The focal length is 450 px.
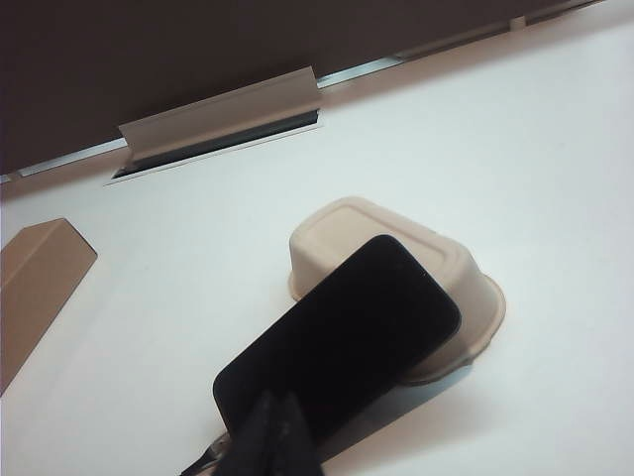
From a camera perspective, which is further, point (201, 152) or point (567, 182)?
point (201, 152)

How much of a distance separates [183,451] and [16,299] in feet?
0.897

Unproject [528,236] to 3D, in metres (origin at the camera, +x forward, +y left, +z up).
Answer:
(0.368, -0.167, 0.000)

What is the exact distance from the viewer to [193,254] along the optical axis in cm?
51.0

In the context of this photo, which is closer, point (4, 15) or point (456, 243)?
point (456, 243)

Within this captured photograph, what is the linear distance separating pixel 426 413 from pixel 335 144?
1.324ft

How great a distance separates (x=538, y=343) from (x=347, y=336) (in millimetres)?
125

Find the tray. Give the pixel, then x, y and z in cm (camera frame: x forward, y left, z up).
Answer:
(466, 274), at (29.7, -9.5, -2.5)

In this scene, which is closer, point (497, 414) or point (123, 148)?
point (497, 414)

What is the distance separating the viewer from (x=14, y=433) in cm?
38.4

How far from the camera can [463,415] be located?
10.78 inches

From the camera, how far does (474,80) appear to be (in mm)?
616

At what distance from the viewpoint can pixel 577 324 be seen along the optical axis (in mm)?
295

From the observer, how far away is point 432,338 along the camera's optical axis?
25.8cm

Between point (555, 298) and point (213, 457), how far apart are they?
10.04 inches

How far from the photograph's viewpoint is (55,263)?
517mm

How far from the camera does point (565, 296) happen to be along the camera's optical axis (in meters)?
0.314

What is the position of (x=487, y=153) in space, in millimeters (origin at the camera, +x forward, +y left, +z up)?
(476, -174, 88)
